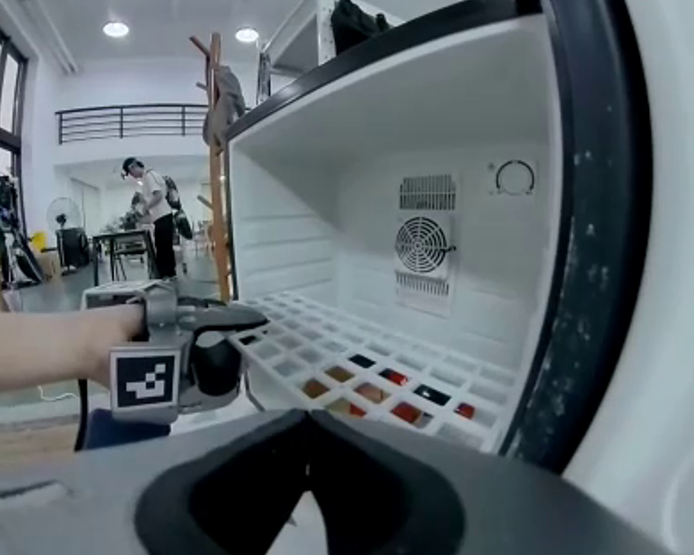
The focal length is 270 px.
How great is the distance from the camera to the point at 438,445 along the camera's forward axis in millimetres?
78

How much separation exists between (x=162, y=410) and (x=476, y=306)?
0.374 m

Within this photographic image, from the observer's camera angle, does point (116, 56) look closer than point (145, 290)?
No

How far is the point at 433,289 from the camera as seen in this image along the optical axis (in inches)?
15.61

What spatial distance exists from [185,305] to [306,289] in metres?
0.248

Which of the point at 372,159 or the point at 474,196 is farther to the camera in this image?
the point at 372,159

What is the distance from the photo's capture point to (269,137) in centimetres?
30.5

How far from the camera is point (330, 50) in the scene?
27.11 inches

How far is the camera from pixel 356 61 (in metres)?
0.169

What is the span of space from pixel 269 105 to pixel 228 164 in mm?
128

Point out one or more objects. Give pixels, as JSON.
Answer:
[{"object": "shelf", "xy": [363, 358]}]

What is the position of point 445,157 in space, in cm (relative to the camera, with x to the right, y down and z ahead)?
(13.5, -16.0, 34.0)

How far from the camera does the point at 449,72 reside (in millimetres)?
154

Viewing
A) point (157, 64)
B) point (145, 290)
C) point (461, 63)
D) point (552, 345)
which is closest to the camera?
point (552, 345)

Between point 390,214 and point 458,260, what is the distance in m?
0.128

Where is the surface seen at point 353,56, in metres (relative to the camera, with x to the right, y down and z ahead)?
(0.010, -0.167, 0.170)

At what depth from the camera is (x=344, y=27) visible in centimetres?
63.3

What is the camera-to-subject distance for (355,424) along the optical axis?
0.304 ft
